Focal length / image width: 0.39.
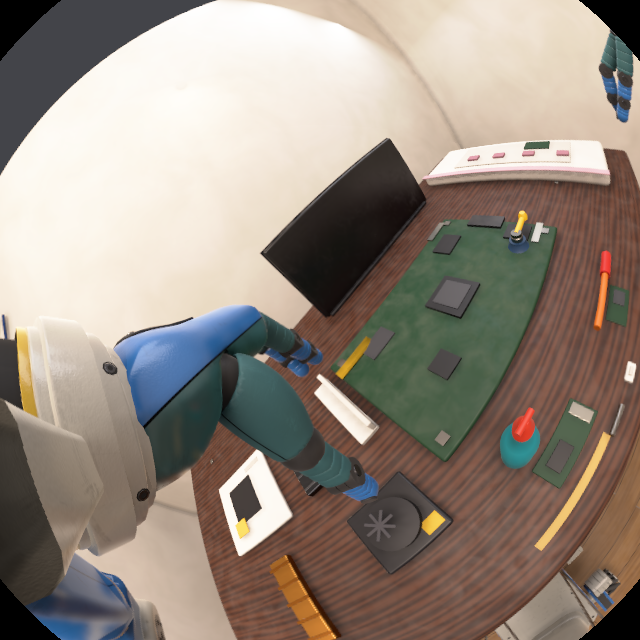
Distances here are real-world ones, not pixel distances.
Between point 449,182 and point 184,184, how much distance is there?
110.7 cm

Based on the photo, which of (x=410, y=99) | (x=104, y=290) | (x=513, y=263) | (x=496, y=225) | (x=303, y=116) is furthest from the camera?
(x=410, y=99)

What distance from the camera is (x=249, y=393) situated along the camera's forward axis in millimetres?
79

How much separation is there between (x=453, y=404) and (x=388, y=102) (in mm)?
1732

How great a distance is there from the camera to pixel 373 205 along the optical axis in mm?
759

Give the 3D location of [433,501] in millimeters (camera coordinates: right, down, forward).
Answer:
(181, 290, 293)

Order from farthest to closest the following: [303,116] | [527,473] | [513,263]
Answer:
[303,116] > [513,263] > [527,473]

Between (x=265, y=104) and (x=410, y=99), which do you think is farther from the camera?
(x=410, y=99)

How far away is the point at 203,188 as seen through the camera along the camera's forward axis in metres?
0.88

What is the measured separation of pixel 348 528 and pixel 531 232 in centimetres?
76.8

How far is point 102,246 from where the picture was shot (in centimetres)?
72.9

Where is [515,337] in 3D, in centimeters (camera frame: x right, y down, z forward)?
(35.3, 3.2, 35.1)

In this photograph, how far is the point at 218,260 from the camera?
3.291 ft

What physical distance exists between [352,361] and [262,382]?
20.53 inches

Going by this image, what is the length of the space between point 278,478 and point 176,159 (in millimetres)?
1213

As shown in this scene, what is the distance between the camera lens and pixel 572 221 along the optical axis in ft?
1.18

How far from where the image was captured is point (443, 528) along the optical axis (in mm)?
244

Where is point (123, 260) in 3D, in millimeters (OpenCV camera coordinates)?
(-829, -251, 796)

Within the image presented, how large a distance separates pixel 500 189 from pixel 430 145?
112.2 cm

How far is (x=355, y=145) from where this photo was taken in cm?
112.7

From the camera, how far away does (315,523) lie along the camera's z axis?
1.253 feet

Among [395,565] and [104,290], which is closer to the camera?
[395,565]
